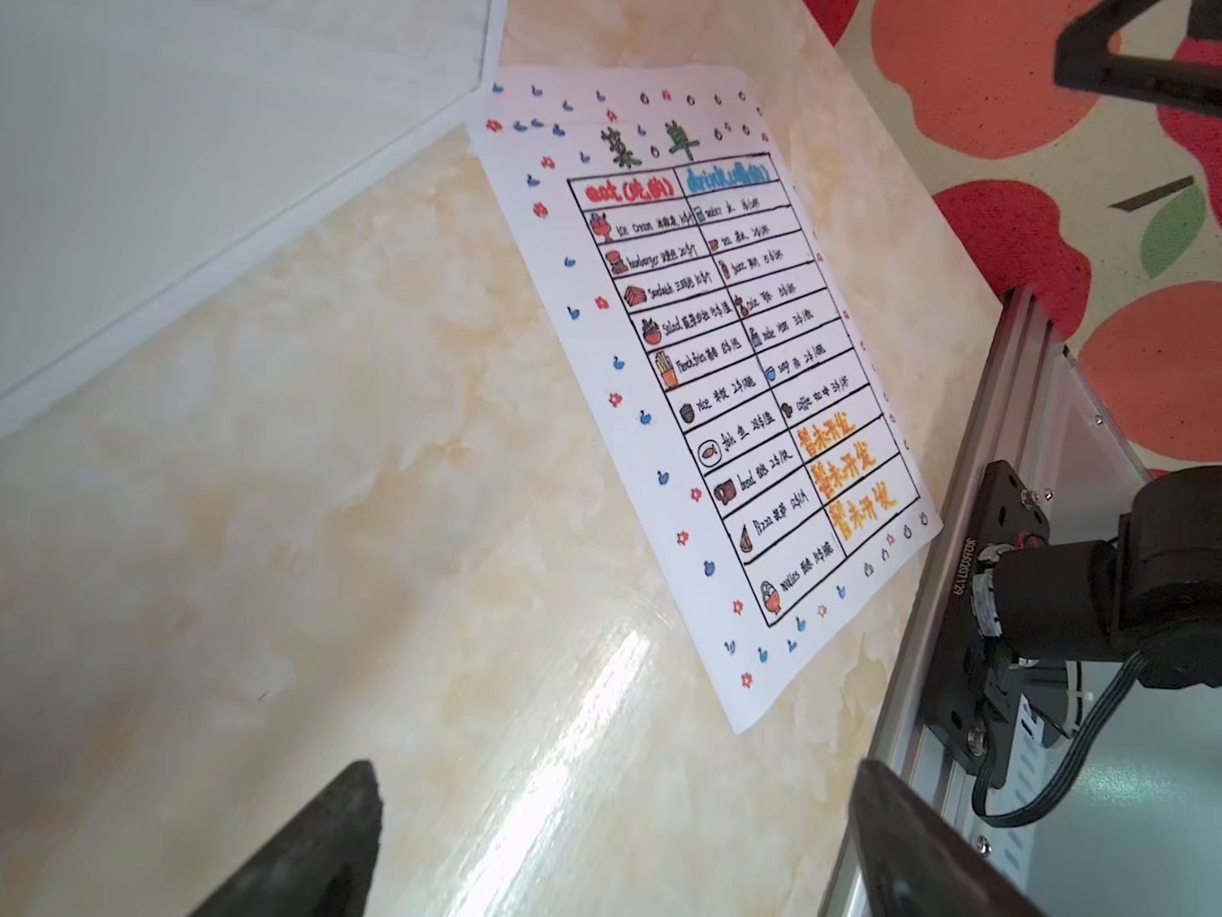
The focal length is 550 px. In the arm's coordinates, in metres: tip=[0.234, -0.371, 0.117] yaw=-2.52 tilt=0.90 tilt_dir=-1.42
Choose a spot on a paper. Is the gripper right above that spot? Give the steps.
Paper: pixel (636, 170)
Going straight down, the gripper lands at: (462, 725)
Error right in the picture ≈ 0.066 m
Error up in the picture ≈ 0.243 m
Picture right, in the arm's axes = (cos(yaw), sin(yaw)) = (cos(-2.52), sin(-2.52)) = (-0.813, -0.582)
Picture up, in the arm's axes = (-sin(yaw), cos(yaw)) = (0.582, -0.813)
Move = error right * picture right + error up * picture up = 0.066 * (-0.813, -0.582) + 0.243 * (0.582, -0.813) = (0.088, -0.236) m
Target = tip + move = (0.234, -0.371) + (0.088, -0.236) = (0.322, -0.607) m
Length of the move = sqrt(0.088^2 + (-0.236)^2) = 0.252 m
Lined up (within 0.02 m)? 0.252 >= 0.02, so no
